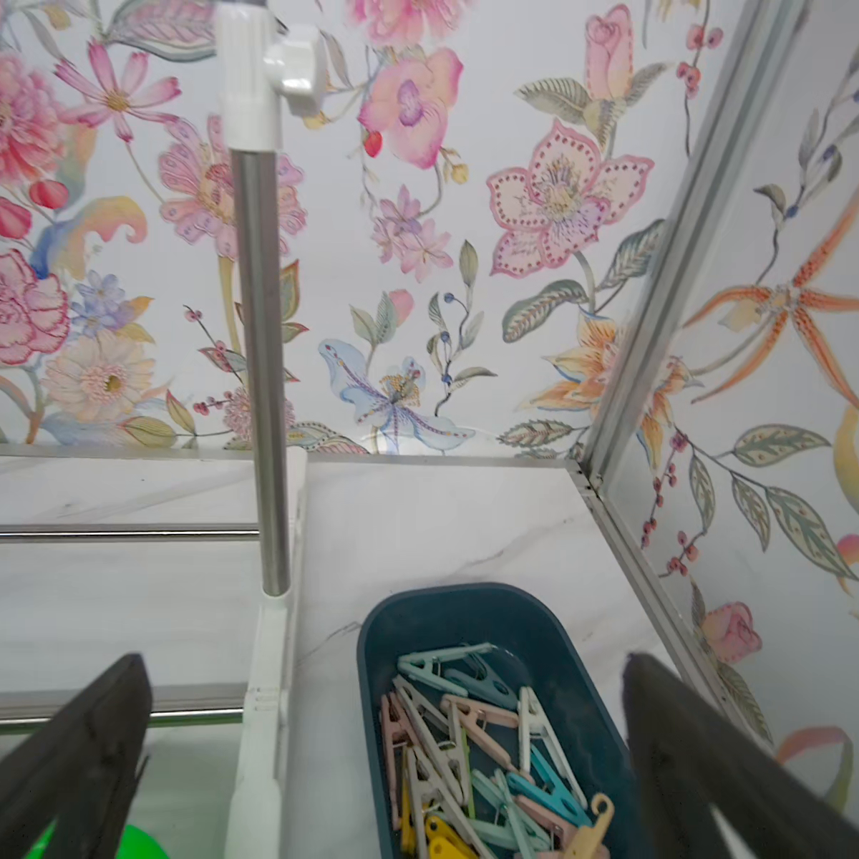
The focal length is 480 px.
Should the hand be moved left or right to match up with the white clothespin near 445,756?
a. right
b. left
a
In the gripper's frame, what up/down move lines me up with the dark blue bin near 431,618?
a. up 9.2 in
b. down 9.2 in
b
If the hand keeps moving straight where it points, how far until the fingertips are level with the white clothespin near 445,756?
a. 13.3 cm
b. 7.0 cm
a
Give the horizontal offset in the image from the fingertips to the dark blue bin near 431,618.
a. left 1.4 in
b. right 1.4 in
b
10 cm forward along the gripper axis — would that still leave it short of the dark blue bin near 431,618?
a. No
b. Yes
b
